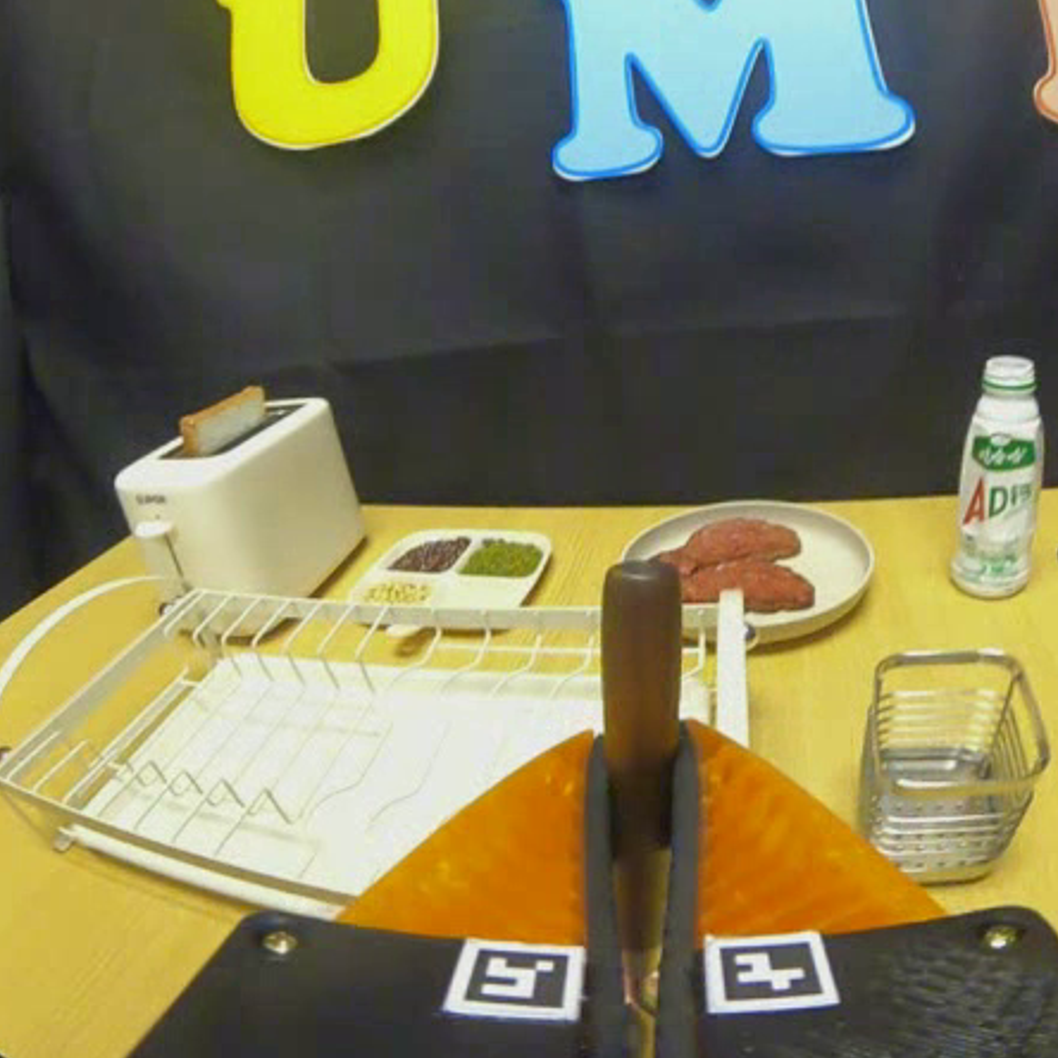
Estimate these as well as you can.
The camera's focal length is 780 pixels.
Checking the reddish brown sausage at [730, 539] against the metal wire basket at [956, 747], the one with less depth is the metal wire basket.
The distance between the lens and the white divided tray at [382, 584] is 62.7 centimetres.
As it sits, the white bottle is 19.2 centimetres tall.
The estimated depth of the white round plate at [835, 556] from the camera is 62.7 centimetres.
